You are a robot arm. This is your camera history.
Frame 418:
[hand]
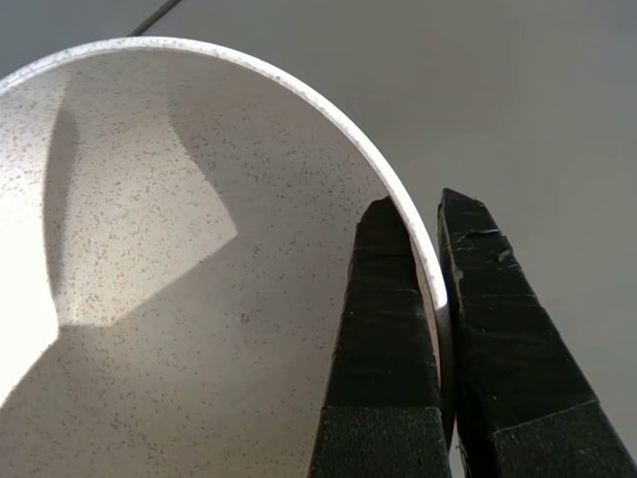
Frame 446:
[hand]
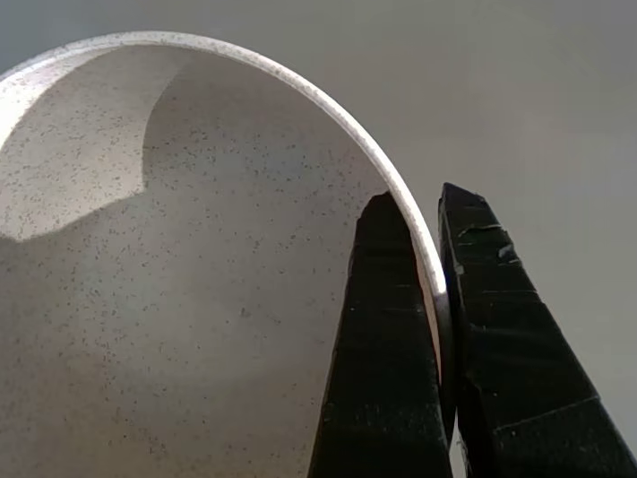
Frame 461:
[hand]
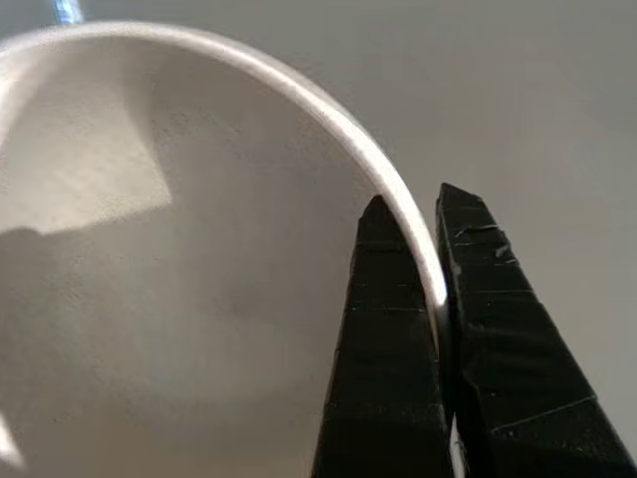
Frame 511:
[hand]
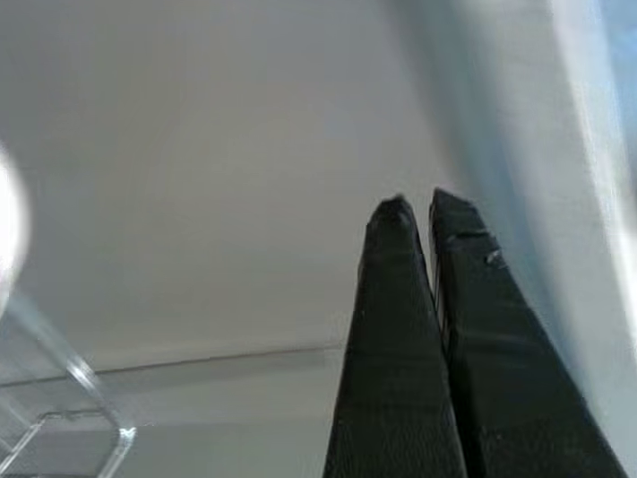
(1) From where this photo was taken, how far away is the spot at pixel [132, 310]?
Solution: I'd estimate 45.5 centimetres.
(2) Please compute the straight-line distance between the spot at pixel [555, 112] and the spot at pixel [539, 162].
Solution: 2.7 centimetres
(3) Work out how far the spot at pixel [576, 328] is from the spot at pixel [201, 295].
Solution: ~25.1 centimetres
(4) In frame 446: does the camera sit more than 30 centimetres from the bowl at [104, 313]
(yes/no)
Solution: no
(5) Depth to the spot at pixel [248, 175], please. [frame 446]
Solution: 16.1 centimetres or so.
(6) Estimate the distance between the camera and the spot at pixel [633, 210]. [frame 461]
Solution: That's 19.9 centimetres.
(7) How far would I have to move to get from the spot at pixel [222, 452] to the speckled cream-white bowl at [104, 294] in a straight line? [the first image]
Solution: Around 6.0 centimetres.
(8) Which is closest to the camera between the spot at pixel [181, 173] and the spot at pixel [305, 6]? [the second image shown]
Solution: The spot at pixel [181, 173], by the look of it.
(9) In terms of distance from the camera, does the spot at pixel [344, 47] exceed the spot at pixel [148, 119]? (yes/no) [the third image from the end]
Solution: yes
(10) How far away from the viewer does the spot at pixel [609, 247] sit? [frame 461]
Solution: It's roughly 20.8 centimetres from the lens.
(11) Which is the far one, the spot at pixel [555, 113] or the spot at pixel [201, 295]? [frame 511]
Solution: Probably the spot at pixel [201, 295].
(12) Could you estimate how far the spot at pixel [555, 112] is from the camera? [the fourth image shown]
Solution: Approximately 25.4 centimetres.
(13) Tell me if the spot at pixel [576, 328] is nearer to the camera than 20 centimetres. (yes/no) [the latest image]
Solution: no
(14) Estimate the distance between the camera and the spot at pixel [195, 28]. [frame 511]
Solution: I'd estimate 29.3 centimetres.
